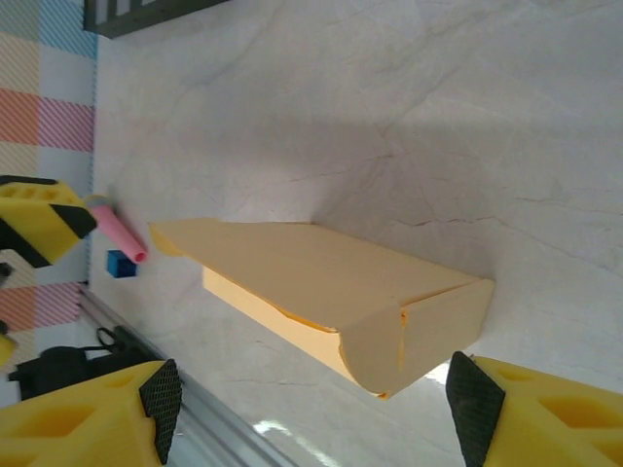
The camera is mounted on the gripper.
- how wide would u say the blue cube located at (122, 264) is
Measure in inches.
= 1.7
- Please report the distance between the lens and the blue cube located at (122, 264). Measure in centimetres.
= 55.7
